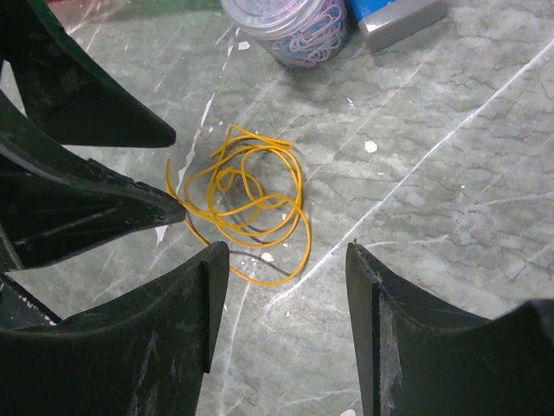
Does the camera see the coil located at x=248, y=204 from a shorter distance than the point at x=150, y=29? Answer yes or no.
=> yes
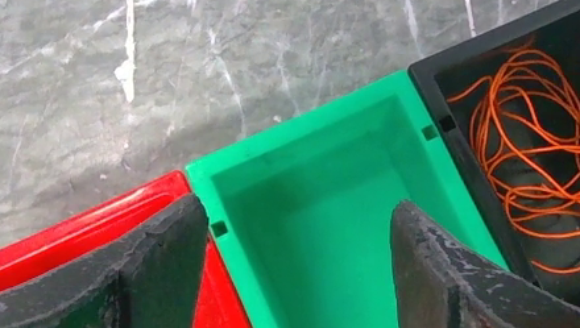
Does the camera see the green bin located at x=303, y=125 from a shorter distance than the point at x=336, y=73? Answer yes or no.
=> yes
